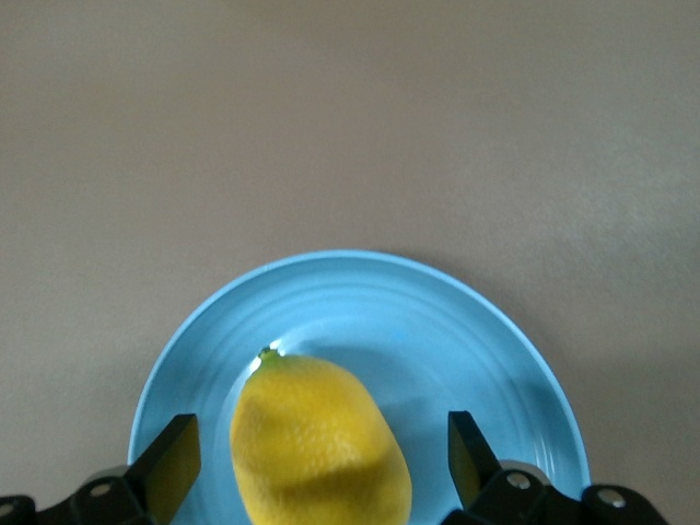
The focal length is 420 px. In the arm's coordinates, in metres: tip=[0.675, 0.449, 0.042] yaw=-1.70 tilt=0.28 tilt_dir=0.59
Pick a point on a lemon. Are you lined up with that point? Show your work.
Lemon: at (317, 456)
Where the gripper would land: (324, 418)
Gap right in the image ≈ 0.003 m
Gap up in the image ≈ -0.007 m
Image right, in the arm's axes = (cos(yaw), sin(yaw)) = (cos(-1.70), sin(-1.70)) = (-0.129, -0.992)
Image up, in the arm's axes = (-sin(yaw), cos(yaw)) = (0.992, -0.129)
Move = gap right × image right + gap up × image up = 0.003 × (-0.129, -0.992) + (-0.007) × (0.992, -0.129) = (-0.007, -0.002) m
Target = tip + move = (0.675, 0.449) + (-0.007, -0.002) = (0.668, 0.447) m
Length of the move = √((-0.007)² + (-0.002)²) = 0.007 m
Lined up (within 0.02 m)? 0.007 < 0.02, so yes
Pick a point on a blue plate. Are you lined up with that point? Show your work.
Blue plate: at (431, 349)
Where the gripper would land: (324, 418)
Gap right in the image ≈ 0.041 m
Gap up in the image ≈ 0.024 m
Image right, in the arm's axes = (cos(yaw), sin(yaw)) = (cos(-1.70), sin(-1.70)) = (-0.129, -0.992)
Image up, in the arm's axes = (-sin(yaw), cos(yaw)) = (0.992, -0.129)
Move = gap right × image right + gap up × image up = 0.041 × (-0.129, -0.992) + 0.024 × (0.992, -0.129) = (0.019, -0.044) m
Target = tip + move = (0.675, 0.449) + (0.019, -0.044) = (0.694, 0.405) m
Length of the move = √(0.019² + (-0.044)²) = 0.048 m
Lined up (within 0.02 m)? 0.048 ≥ 0.02, so no
